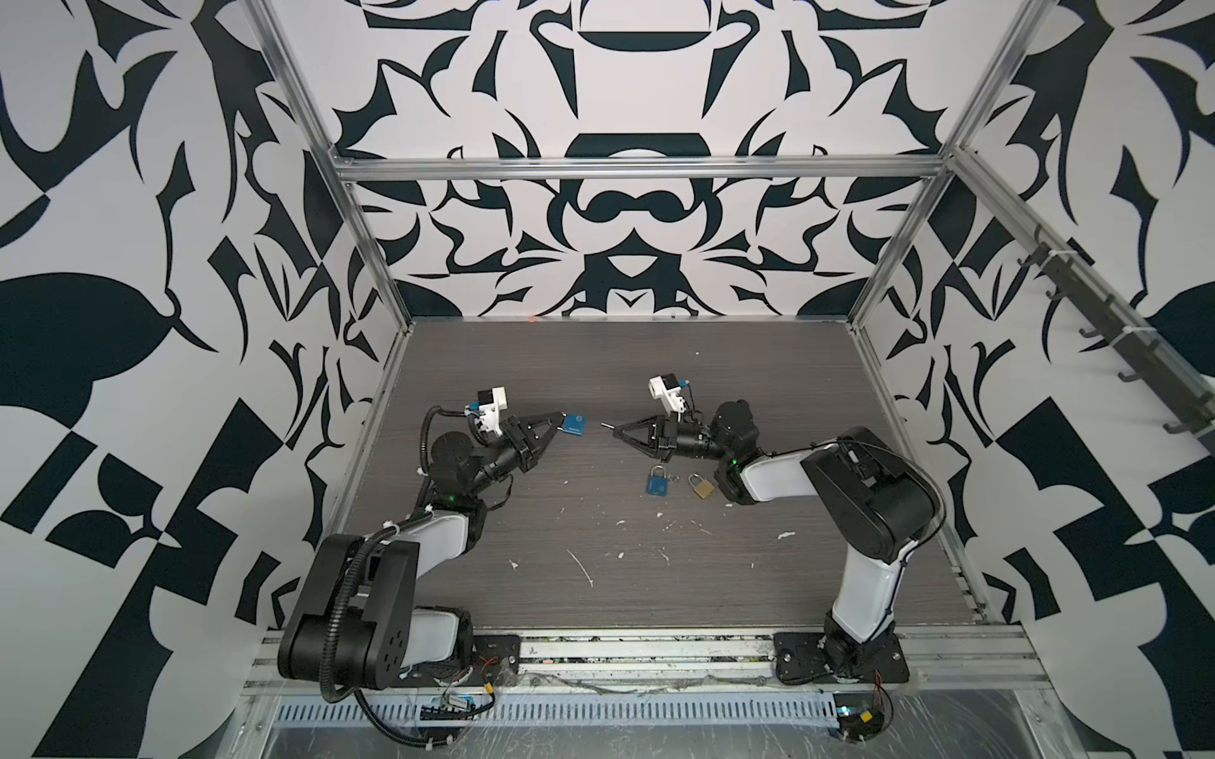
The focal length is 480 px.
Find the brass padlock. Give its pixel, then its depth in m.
(704, 488), 0.947 m
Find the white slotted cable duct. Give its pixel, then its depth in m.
(644, 709), 0.719 m
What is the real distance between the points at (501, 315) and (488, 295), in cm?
7.3
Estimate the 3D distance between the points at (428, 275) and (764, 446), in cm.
88.2
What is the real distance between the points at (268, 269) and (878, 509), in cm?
94.8
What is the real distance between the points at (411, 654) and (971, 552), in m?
0.99
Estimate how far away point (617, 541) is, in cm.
88.7
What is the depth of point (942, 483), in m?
0.98
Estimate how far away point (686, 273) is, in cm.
117.8
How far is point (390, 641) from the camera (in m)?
0.44
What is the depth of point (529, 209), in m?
1.04
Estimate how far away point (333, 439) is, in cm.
96.7
